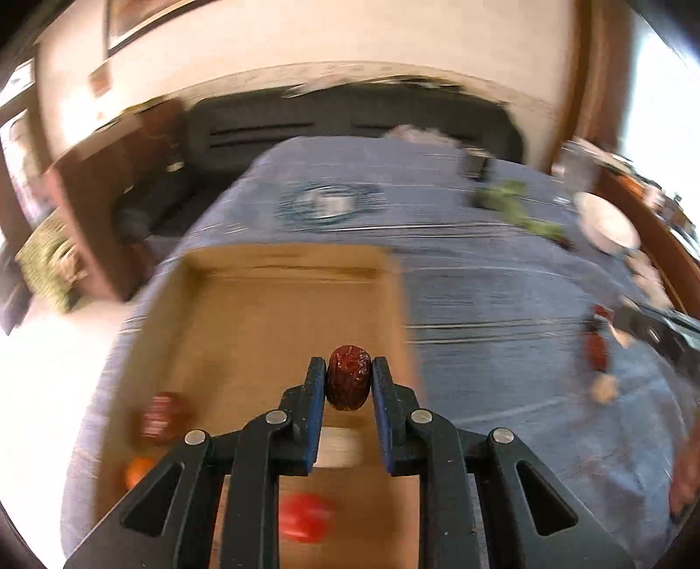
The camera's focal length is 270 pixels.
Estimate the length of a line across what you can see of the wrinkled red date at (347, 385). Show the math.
Physical size ≈ 3.1 cm
Edge pixels: (346, 411), (351, 344)
Apparent size = √((351 − 346)² + (411 − 344)²) = 67 px
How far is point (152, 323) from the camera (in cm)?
18.6
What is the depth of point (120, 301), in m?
1.14
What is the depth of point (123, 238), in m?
0.99
